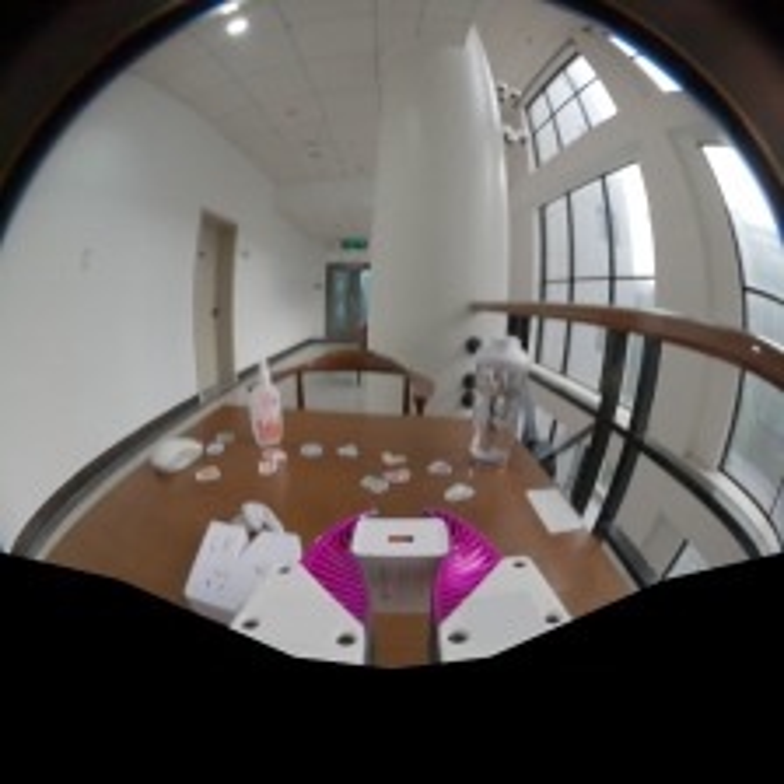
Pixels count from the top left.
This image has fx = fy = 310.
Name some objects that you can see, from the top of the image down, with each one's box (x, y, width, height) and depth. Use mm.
clear plastic water bottle: [469, 336, 59, 130]; 427 mm
wooden chair: [273, 350, 161, 66]; 929 mm
white plastic squeeze bottle: [248, 360, 36, 88]; 489 mm
white computer mouse: [150, 438, 53, 34]; 391 mm
small sticker: [196, 466, 24, 17]; 402 mm
small sticker: [360, 476, 28, 18]; 422 mm
small sticker: [444, 483, 32, 17]; 410 mm
white paper card: [528, 490, 56, 46]; 357 mm
white power strip: [186, 522, 115, 101]; 206 mm

